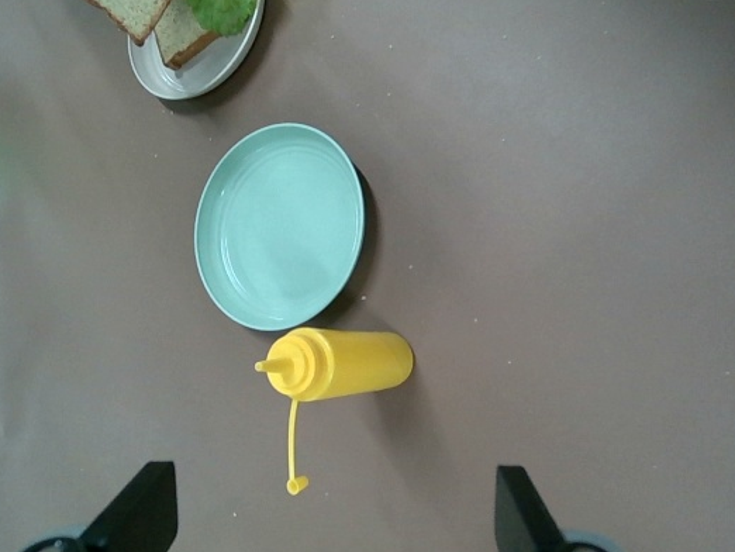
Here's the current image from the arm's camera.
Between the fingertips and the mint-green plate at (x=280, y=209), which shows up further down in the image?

the fingertips

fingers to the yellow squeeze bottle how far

18.0 centimeters

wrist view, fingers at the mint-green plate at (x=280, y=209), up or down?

up

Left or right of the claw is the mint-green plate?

left

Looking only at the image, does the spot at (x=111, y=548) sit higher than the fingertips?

no

